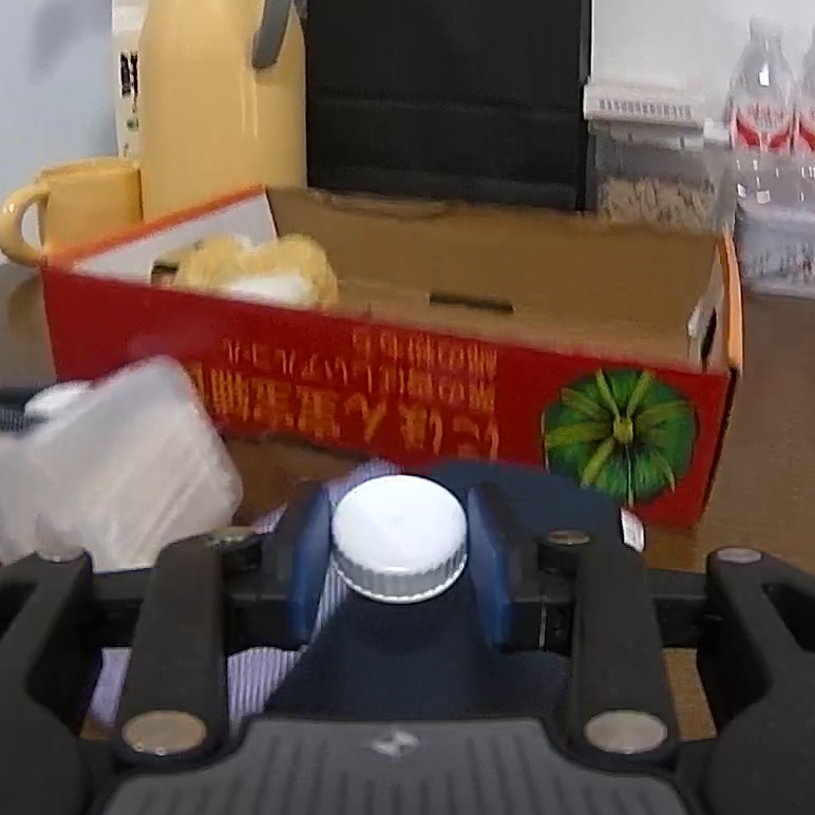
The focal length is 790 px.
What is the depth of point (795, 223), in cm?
57.4
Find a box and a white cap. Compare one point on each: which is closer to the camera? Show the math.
Box: at (405, 385), depth ≈ 30.8 cm
White cap: at (399, 529), depth ≈ 12.3 cm
Comparison: 12.3 < 30.8
Closer: white cap
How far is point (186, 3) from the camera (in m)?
0.56
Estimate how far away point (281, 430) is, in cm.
34.2
